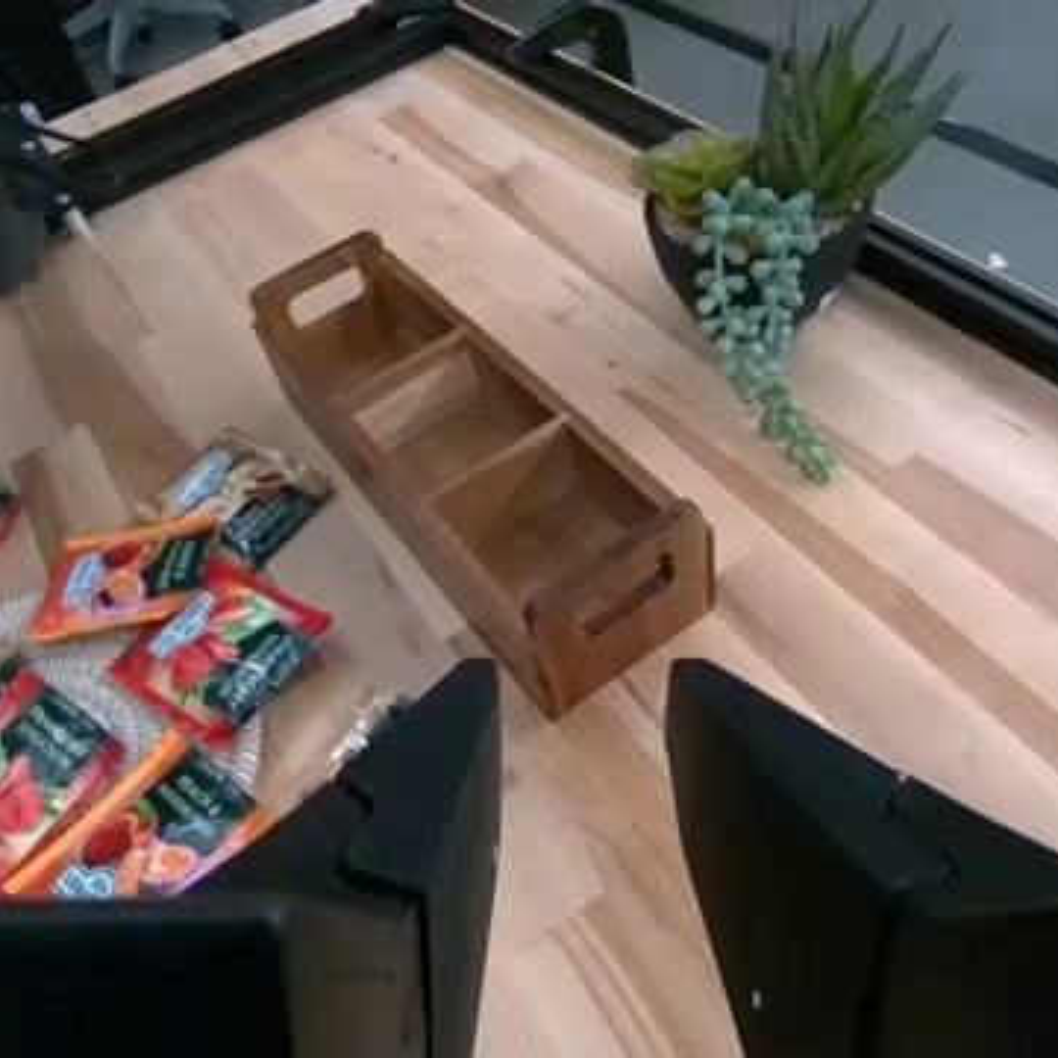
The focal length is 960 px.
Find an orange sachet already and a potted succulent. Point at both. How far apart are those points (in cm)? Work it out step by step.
Orange sachet already: at (127, 574), depth ~ 41.2 cm
Potted succulent: at (762, 201), depth ~ 38.9 cm
Difference in the image plane ~ 31.0 cm
Depth difference = 41.2 - 38.9 = 2.3 cm
Total distance = sqrt(difference in the image plane**2 + depth difference**2) = sqrt(31.0**2 + 2.3**2) = 31.1 cm
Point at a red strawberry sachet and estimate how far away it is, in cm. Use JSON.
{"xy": [16, 780], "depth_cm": 35.2}
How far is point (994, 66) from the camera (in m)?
2.159
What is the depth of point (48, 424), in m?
0.517
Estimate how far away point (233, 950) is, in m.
0.034
